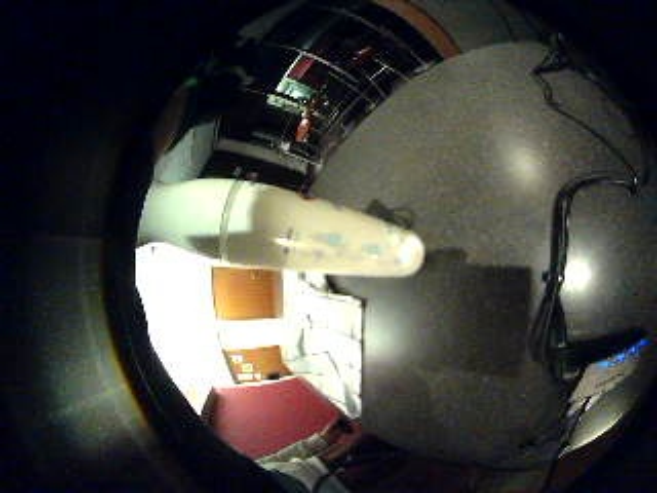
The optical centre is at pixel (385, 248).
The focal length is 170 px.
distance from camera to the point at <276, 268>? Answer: approximately 8.9 centimeters
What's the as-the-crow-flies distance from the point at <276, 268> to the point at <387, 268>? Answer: approximately 8.2 centimeters
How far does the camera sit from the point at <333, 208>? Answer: approximately 10.7 centimeters
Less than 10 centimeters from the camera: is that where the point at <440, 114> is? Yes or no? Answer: no
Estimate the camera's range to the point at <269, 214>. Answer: approximately 7.4 centimeters
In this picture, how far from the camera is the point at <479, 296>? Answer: approximately 11.8 centimeters
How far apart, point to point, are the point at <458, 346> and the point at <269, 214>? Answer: approximately 16.9 centimeters
